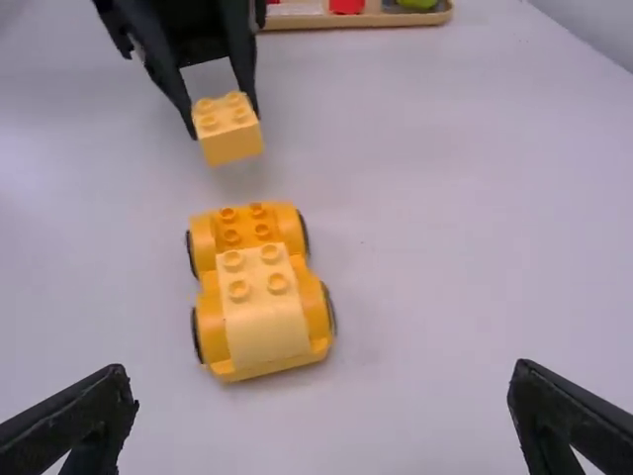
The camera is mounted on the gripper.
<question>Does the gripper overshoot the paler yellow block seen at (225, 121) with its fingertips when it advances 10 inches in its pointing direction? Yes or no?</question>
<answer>yes</answer>
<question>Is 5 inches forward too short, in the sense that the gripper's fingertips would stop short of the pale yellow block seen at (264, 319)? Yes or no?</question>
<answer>no</answer>
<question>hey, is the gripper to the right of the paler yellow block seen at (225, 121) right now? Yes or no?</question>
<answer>yes</answer>
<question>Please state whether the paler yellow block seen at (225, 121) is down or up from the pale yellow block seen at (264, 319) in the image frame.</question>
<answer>up</answer>
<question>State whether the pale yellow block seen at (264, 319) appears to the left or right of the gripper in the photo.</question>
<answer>left</answer>
